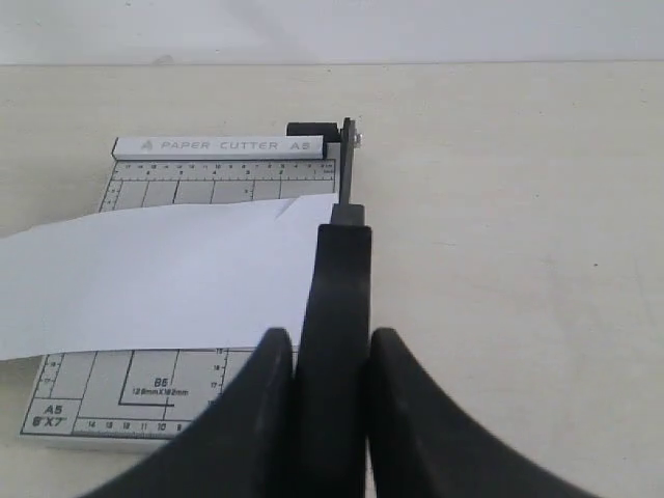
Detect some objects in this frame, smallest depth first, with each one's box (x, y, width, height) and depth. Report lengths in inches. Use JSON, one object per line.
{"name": "paper cutter", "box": [21, 119, 339, 332], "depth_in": 11.9}
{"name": "white paper sheet", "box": [0, 194, 336, 166], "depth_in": 13.7}

